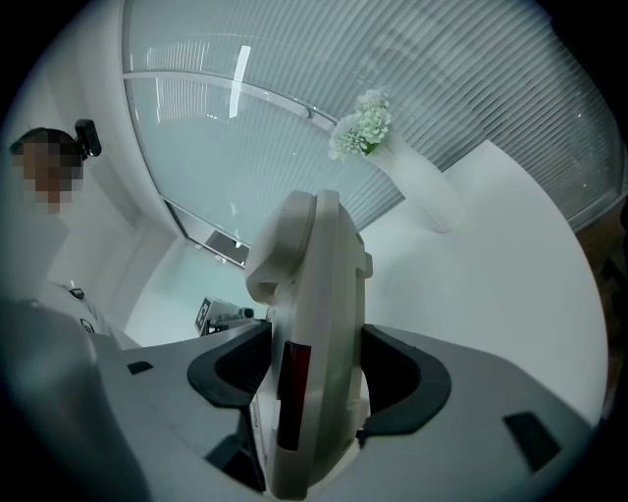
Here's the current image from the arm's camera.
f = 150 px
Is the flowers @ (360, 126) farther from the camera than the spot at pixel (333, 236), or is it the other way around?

The flowers @ (360, 126).

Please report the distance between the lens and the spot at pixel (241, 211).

Approximately 82 cm.

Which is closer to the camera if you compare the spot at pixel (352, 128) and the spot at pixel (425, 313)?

The spot at pixel (352, 128).

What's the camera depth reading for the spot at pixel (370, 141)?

Approximately 15 cm.

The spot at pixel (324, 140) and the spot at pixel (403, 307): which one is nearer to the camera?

The spot at pixel (403, 307).

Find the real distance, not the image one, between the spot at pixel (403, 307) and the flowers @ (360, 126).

Approximately 32 cm.

